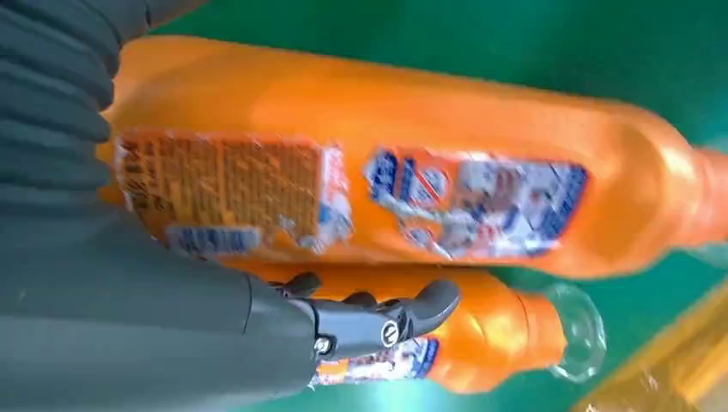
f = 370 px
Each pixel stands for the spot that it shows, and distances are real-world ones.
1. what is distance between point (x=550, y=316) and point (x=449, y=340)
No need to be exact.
0.07 m
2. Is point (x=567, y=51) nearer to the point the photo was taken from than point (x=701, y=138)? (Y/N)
Y
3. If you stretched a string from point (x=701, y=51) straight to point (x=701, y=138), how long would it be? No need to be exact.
0.05 m
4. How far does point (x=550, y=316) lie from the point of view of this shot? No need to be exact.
0.23 m
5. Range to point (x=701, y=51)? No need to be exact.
0.18 m
